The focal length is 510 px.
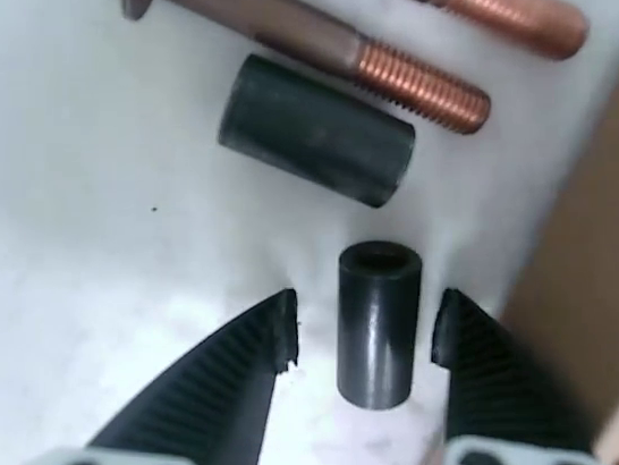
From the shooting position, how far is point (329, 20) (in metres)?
0.113

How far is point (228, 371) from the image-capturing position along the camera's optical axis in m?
0.102

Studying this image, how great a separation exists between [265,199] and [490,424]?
0.077 m

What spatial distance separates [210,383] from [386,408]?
65 millimetres

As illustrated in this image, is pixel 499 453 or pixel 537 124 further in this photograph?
pixel 537 124

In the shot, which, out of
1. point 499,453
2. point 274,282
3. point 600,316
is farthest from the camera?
point 274,282

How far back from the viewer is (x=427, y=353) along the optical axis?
0.515 ft

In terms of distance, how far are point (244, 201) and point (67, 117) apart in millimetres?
46

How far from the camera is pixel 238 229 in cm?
13.8

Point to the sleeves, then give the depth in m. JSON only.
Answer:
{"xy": [318, 132], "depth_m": 0.113}

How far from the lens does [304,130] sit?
11.3 cm

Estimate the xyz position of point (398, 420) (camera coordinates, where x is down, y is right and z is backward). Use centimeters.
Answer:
(6.2, 2.9, -16.7)

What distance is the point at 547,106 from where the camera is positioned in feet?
0.414

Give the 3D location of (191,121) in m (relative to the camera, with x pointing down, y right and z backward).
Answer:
(-0.027, -0.029, -0.126)

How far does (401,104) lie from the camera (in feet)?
0.398

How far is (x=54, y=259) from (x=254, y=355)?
0.068m

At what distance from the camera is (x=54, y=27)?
0.381ft

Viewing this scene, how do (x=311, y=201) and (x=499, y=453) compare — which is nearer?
(x=499, y=453)
